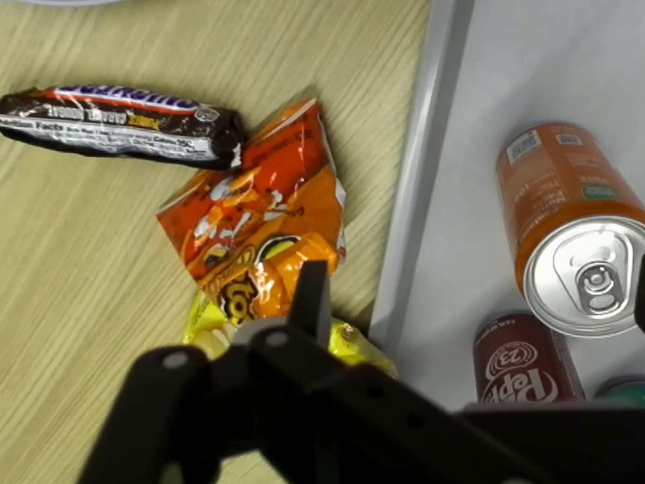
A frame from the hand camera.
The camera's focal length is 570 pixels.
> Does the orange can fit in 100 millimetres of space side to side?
yep
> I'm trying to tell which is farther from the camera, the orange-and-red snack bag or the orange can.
the orange-and-red snack bag
